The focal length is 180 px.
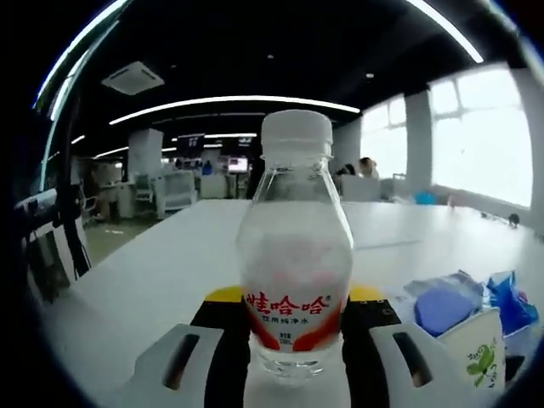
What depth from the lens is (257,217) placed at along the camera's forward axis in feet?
0.23

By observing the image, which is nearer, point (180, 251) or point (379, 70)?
point (180, 251)

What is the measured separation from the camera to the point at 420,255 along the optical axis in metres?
0.31

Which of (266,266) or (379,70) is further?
(379,70)

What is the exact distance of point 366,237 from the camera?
1.416 ft

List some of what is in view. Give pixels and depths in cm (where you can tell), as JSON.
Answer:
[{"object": "paper cup", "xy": [484, 357]}, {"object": "bottle", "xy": [294, 255], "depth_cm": 6.6}, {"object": "blue pack", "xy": [450, 302]}]

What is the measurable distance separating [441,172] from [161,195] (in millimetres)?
4154

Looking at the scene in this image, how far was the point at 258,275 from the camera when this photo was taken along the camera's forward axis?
0.07 meters

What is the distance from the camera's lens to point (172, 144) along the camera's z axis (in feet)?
14.64

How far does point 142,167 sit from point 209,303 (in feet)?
17.01

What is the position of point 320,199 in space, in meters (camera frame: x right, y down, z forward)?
(0.012, -0.004, 0.071)

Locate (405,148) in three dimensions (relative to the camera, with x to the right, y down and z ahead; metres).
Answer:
(2.100, -1.116, 2.644)

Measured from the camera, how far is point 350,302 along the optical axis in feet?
0.26

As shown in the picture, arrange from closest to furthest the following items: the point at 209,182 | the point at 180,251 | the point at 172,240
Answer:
1. the point at 180,251
2. the point at 172,240
3. the point at 209,182

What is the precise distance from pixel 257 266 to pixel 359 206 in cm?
86.8

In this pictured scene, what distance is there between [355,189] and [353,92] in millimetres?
3033

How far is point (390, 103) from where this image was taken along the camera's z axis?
2848 millimetres

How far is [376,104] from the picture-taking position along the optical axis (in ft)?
10.85
